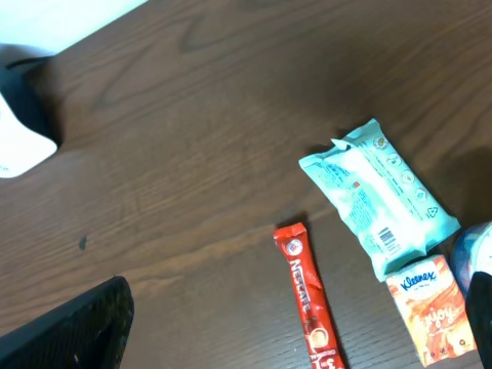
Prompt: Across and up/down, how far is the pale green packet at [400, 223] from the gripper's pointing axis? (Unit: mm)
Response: The sideways and vertical offset from the gripper's axis to the pale green packet at [400, 223] is 93 mm right and 83 mm down.

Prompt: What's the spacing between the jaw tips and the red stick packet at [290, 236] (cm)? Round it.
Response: The fingertips are 23 cm from the red stick packet at [290, 236].

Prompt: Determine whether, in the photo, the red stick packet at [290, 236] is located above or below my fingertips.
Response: In the photo, the red stick packet at [290, 236] is above the fingertips.

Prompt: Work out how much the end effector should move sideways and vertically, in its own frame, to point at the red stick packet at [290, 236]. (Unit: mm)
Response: Aligning the claw with the red stick packet at [290, 236] in the gripper frame takes 4 mm left and 110 mm down.

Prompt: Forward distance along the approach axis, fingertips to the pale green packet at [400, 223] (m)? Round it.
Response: About 0.18 m.

